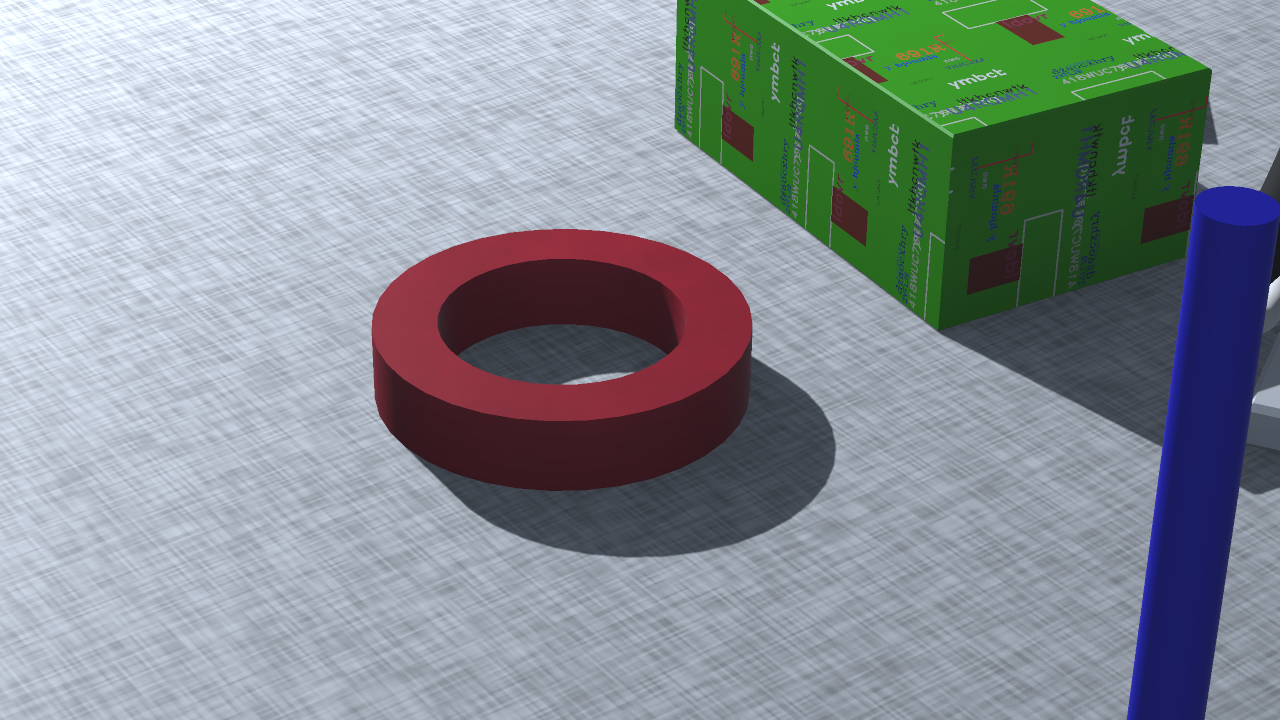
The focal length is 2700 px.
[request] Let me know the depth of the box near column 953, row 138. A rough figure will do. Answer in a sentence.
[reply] From where the picture was taken, the box near column 953, row 138 is about 0.83 meters away.
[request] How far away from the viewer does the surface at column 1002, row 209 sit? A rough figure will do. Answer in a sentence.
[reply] From the lens, the surface at column 1002, row 209 is about 0.85 meters away.
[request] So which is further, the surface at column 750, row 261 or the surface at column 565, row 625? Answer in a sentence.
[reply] Of the surface at column 750, row 261 and the surface at column 565, row 625, the camera is farther from the surface at column 750, row 261.
